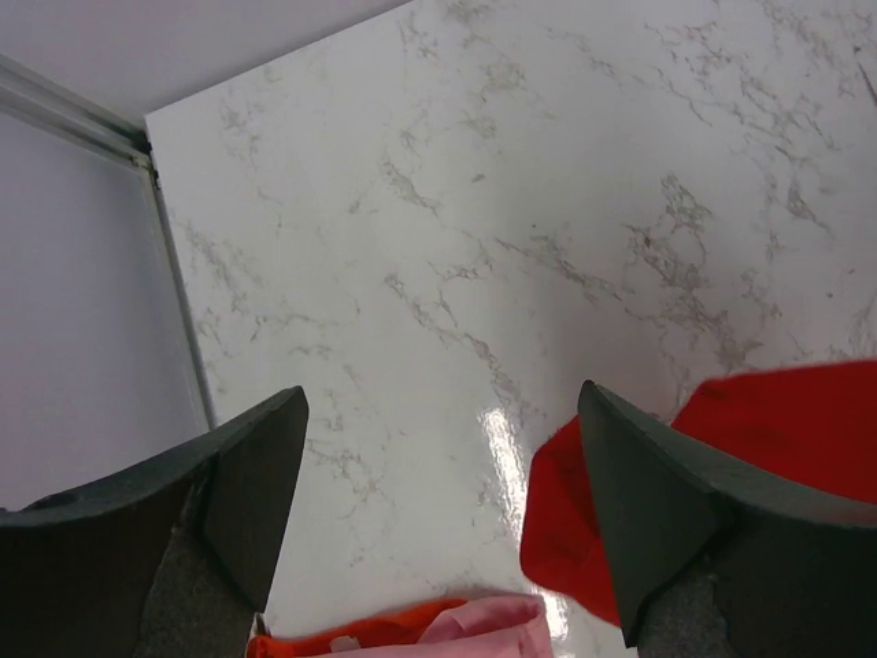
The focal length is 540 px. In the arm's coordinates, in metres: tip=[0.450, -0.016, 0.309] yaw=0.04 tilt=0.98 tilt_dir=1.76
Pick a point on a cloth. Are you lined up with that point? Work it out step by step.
Cloth: pixel (495, 627)
Where the gripper would land if lowered straight down: (523, 384)
Offset right in the image ≈ -0.022 m
Offset up in the image ≈ -0.184 m
Image right, in the arm's axes = (cos(yaw), sin(yaw)) = (cos(0.04), sin(0.04)) = (0.999, 0.040)
Image up, in the arm's axes = (-sin(yaw), cos(yaw)) = (-0.040, 0.999)
Move = offset right × image right + offset up × image up = -0.022 × (0.999, 0.040) + (-0.184) × (-0.040, 0.999) = (-0.015, -0.185) m
Goal = tip + move = (0.450, -0.016) + (-0.015, -0.185) = (0.435, -0.201) m
Length of the move = √((-0.015)² + (-0.185)²) = 0.186 m
Lined up (within 0.02 m)? 0.186 ≥ 0.02, so no
